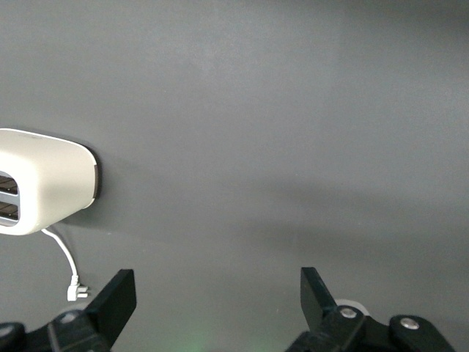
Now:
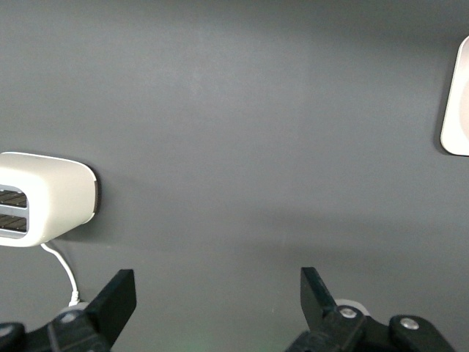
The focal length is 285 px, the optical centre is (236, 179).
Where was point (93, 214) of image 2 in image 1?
[93, 199]
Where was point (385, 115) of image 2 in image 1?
[422, 110]
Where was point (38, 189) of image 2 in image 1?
[29, 175]
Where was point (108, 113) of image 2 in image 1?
[110, 91]
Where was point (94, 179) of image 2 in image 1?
[94, 163]
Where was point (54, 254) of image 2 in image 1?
[53, 237]
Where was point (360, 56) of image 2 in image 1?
[401, 38]
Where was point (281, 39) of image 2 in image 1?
[308, 14]
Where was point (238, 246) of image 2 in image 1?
[245, 242]
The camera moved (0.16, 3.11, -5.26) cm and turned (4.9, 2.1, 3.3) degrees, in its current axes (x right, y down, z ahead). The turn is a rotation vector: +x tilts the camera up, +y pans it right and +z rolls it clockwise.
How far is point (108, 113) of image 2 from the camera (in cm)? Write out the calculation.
Same point in image 1: (110, 91)
Lens distortion: small
Corrected for the turn = (110, 91) rotated by (-4.9, -2.1, -3.3) degrees = (96, 123)
Shift in x = 96 - 108 = -12 px
Pixels from centre = 96 - 236 = -140 px
Depth = (focal length * move right - pixels from centre * move ahead) / shift = (285 * 0.16 - (-140) * (-5.26)) / (-12) = (45.6 - 736.4) / (-12) = -690.8 / (-12) = 57.6 cm
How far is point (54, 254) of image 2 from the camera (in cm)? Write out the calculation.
Same point in image 1: (53, 237)
Lens distortion: small
Corrected for the turn = (53, 237) rotated by (-4.9, -2.1, -3.3) degrees = (38, 276)
Shift in y = 276 - 254 = 22 px
Pixels from centre = 276 - 179 = 97 px
Depth = (focal length * move down - pixels from centre * move ahead) / shift = (285 * 3.11 - 97 * (-5.26)) / 22 = (886.35 - (-510.22)) / 22 = 1396.57 / 22 = 63.5 cm
